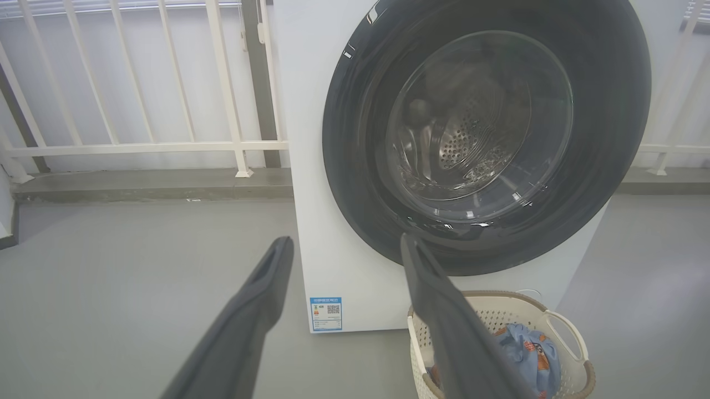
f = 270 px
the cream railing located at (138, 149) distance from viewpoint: 113.5 centimetres
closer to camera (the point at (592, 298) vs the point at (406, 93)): The point at (406, 93)
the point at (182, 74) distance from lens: 104.1 centimetres
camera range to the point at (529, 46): 36.2 centimetres
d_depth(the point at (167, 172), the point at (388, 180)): 83.0 centimetres
